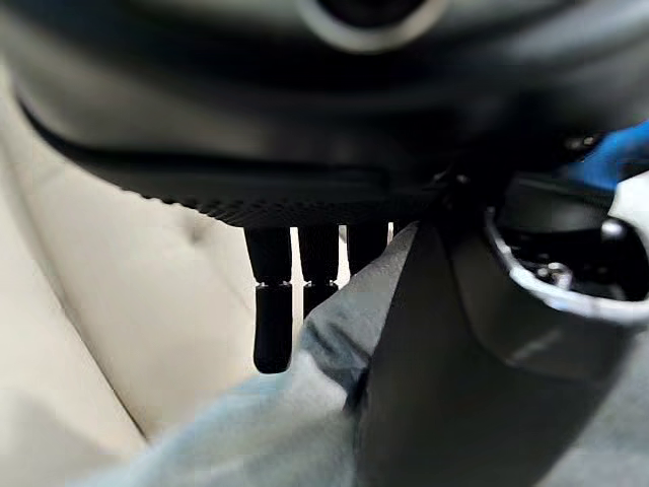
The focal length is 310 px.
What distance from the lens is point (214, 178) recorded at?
0.204 feet

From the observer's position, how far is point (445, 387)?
6.1 cm

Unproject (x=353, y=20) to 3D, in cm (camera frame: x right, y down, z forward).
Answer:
(0.2, -2.9, 3.8)

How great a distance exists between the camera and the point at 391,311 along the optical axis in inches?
3.13

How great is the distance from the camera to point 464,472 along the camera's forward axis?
0.244ft

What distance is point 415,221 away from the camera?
0.079 meters

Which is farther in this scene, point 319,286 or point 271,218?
point 319,286

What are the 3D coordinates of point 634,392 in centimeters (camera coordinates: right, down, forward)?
(6.6, 3.1, 6.8)

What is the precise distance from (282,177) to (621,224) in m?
0.059

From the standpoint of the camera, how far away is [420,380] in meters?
0.067

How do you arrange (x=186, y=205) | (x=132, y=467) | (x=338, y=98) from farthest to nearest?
(x=132, y=467), (x=186, y=205), (x=338, y=98)

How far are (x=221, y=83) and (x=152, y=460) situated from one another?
13.2cm

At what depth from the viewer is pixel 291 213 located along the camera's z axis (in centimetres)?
7.8

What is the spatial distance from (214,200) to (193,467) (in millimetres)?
94

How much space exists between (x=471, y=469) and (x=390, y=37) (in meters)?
0.089

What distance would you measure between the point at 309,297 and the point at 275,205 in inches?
2.88

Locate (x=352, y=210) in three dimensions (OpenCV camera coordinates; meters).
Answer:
(0.003, -0.011, 0.074)

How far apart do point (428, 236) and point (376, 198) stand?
0.014 metres

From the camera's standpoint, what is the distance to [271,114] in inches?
1.91

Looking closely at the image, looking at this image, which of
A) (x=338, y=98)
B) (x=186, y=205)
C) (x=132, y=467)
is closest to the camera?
(x=338, y=98)

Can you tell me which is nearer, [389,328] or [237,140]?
[237,140]

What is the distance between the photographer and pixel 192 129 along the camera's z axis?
0.052 m
